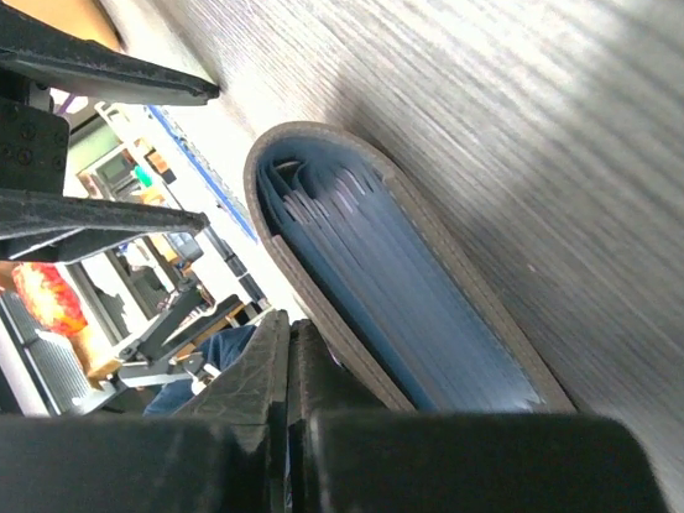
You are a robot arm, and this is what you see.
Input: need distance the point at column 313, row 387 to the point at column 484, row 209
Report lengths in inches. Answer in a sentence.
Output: The Euclidean distance from the point at column 313, row 387 to the point at column 484, row 209 measures 1.6 inches.
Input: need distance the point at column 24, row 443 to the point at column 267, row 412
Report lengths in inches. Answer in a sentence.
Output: The Euclidean distance from the point at column 24, row 443 to the point at column 267, row 412 measures 2.0 inches.
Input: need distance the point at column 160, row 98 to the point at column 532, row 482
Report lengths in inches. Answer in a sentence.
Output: The Euclidean distance from the point at column 160, row 98 to the point at column 532, row 482 measures 7.0 inches.
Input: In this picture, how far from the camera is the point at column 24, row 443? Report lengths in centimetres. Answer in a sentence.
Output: Seen from the camera, the point at column 24, row 443 lies at a depth of 3.2 centimetres.
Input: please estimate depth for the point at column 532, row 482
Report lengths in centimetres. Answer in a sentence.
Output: The depth of the point at column 532, row 482 is 3.3 centimetres.
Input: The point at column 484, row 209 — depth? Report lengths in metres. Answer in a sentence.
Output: The depth of the point at column 484, row 209 is 0.076 metres.
